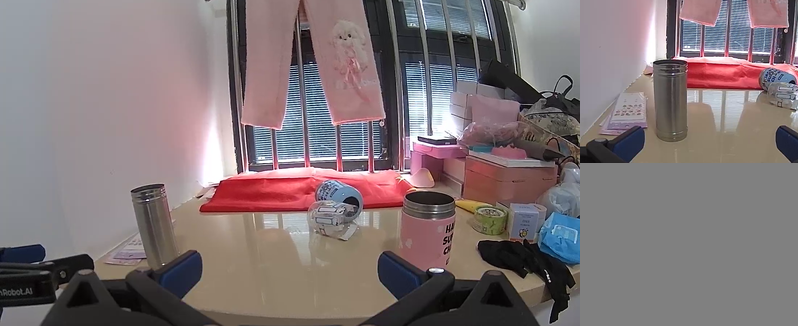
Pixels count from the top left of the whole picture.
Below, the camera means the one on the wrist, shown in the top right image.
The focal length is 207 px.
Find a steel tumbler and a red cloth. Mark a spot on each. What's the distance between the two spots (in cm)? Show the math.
Steel tumbler: pixel (670, 99), depth ≈ 36.5 cm
Red cloth: pixel (739, 73), depth ≈ 85.3 cm
Gap across the image ≈ 19.5 cm
Depth gap = 85.3 - 36.5 = 48.8 cm
Total distance = √(gap across the image² + depth gap²) = √(19.5² + 48.8²) = 52.6 cm
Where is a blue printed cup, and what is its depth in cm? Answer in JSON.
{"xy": [777, 78], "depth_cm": 62.7}
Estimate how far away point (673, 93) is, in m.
0.364
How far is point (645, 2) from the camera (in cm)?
85.2
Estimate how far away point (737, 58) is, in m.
1.100
